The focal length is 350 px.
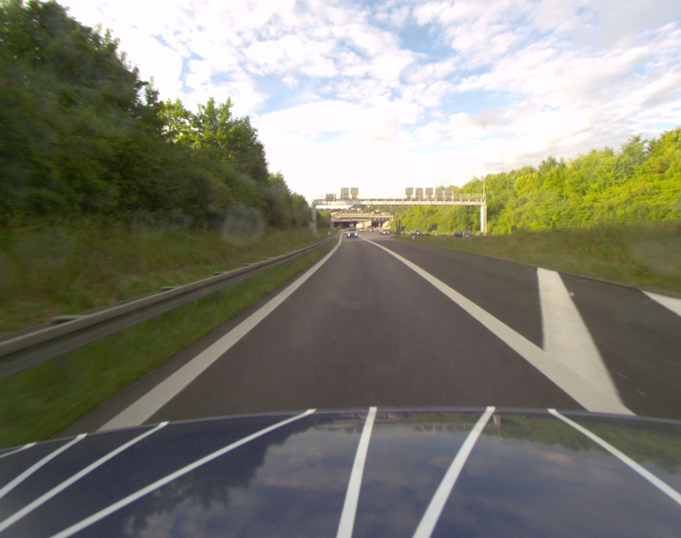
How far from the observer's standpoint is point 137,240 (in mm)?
12517

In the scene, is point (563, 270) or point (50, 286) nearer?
point (50, 286)

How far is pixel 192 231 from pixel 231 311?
11.1 meters

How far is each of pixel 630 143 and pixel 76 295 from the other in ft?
211

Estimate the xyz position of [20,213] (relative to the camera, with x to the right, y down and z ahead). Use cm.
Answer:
(-744, -136, 890)

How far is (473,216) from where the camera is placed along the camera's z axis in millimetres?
69030

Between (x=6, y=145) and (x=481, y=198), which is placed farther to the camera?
(x=481, y=198)

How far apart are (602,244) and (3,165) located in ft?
61.8

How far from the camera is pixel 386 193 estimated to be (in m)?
59.6

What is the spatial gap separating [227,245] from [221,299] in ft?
32.6

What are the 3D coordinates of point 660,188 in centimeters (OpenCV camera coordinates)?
(3812, -948, 3695)

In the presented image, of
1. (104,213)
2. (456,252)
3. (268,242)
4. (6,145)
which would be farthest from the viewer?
(268,242)

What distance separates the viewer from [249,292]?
9709 mm

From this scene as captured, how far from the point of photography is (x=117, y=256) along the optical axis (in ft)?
31.8

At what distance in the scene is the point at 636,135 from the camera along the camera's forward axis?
44.9m

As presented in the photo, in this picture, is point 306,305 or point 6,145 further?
point 6,145

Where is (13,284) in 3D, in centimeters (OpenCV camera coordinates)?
(-568, 22, 680)

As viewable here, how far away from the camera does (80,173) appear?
10.2 metres

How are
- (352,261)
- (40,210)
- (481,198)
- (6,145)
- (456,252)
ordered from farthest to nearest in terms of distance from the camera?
(481,198) → (456,252) → (352,261) → (40,210) → (6,145)

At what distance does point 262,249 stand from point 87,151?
10700 millimetres

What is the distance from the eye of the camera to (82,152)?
422 inches

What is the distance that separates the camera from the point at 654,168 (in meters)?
41.3

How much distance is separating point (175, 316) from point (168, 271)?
6.22 m
